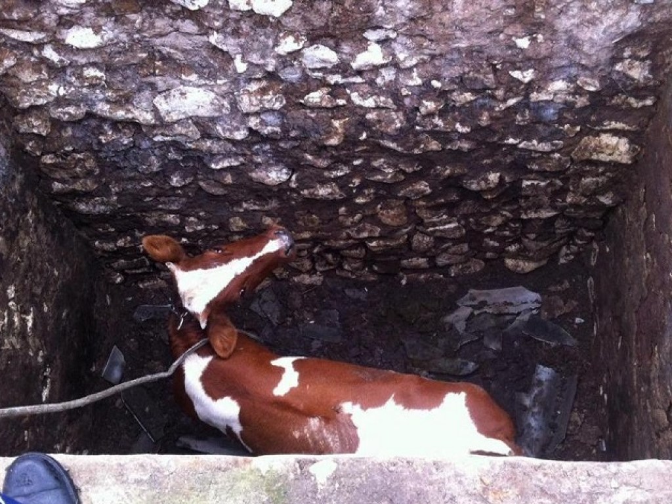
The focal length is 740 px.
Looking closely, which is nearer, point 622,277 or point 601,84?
point 601,84

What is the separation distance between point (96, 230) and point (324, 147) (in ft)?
4.06

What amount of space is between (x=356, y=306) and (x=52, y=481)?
2.19m

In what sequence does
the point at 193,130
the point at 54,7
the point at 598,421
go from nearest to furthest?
1. the point at 54,7
2. the point at 193,130
3. the point at 598,421

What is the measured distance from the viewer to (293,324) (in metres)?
3.87

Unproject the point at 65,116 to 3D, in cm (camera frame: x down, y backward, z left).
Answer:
(-51, -281, 102)

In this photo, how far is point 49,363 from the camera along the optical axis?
3188mm

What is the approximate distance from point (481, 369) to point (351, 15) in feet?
6.60

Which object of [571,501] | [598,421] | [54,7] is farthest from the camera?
[598,421]

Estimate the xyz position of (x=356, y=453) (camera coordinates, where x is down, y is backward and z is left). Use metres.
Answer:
(0.75, -2.76, -0.08)

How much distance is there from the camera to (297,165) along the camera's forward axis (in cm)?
305

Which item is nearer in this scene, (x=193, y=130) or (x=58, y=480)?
(x=58, y=480)

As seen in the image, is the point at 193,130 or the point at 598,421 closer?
the point at 193,130

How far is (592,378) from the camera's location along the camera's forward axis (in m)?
3.69

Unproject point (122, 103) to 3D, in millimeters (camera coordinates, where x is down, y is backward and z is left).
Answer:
(-552, -2764, 793)

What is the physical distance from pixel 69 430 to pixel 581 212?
8.29ft

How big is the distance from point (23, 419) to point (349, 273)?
1677mm

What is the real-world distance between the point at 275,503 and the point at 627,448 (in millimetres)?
1974

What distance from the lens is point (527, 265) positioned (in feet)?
12.4

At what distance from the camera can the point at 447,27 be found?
8.16 ft

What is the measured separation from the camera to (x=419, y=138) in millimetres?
2902

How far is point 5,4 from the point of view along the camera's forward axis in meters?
2.42

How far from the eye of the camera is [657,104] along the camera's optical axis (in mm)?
2750
